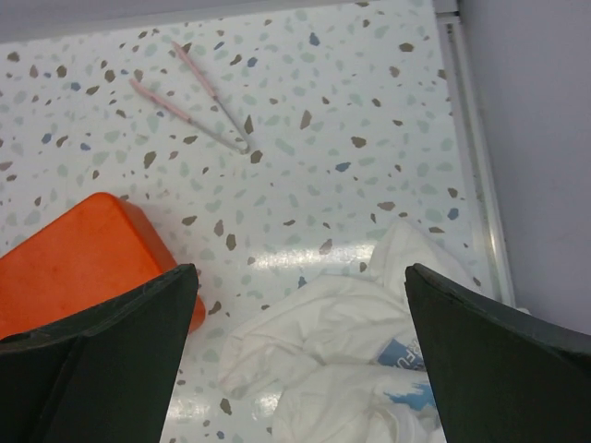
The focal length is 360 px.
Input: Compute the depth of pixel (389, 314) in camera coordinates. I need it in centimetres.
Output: 39.0 centimetres
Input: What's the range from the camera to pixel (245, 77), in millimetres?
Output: 483 millimetres
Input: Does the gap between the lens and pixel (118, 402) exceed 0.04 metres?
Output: yes
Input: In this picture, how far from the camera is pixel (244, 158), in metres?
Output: 0.463 metres
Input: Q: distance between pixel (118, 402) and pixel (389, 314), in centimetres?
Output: 33.7 centimetres
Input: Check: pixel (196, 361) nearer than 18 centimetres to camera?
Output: no
